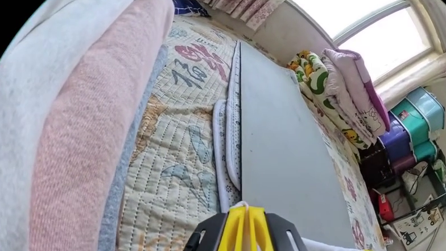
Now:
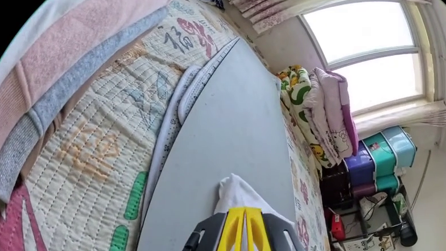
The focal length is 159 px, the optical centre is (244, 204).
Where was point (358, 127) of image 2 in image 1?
[383, 98]
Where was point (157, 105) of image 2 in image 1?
[205, 174]
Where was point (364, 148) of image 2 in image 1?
[395, 119]
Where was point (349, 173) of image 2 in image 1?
[386, 149]
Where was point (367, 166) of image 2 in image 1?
[402, 138]
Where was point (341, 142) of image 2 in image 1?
[373, 121]
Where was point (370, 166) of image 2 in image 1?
[405, 137]
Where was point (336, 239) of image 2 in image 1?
[386, 221]
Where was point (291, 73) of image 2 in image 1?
[301, 60]
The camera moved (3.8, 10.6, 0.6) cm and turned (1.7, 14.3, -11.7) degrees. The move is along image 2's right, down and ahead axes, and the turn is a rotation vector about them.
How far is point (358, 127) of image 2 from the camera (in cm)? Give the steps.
In image 1: (383, 98)
Lens distortion: too large to triangulate
Estimated depth ~ 160.4 cm
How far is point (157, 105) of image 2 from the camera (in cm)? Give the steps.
In image 1: (205, 174)
Lens distortion: too large to triangulate
Estimated depth ~ 20.7 cm
